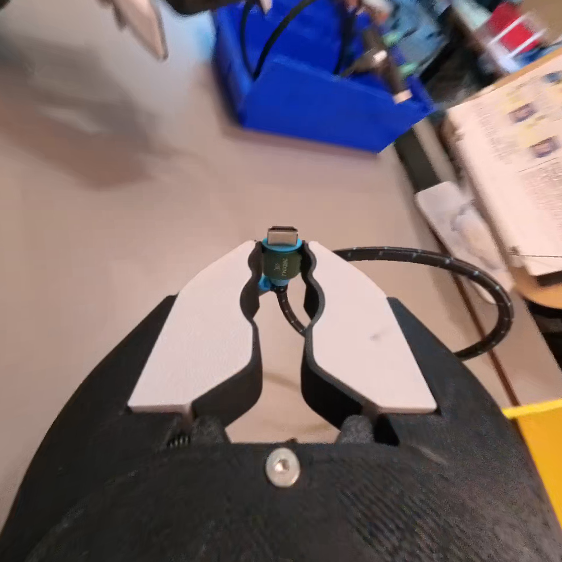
<question>I want to know how far the point at (314, 222) is from the point at (171, 332).
A: 31.0 centimetres
B: 148.7 centimetres
C: 67.9 centimetres
D: 14.2 centimetres</question>
<answer>A</answer>
<question>Taking depth into account, what's the distance between the point at (338, 331) and the point at (506, 507)?
A: 11.9 centimetres
B: 7.3 centimetres
C: 4.5 centimetres
D: 2.8 centimetres</question>
<answer>C</answer>
<question>distance camera the point at (367, 120)
A: 40.7 centimetres
B: 77.3 centimetres</question>
<answer>A</answer>
